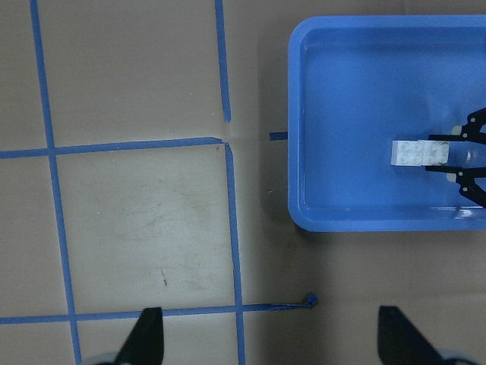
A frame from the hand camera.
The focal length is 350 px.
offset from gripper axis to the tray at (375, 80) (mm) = right: 155, then up: 158
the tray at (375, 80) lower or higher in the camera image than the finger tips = higher
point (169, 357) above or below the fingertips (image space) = below
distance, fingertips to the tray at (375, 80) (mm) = 390
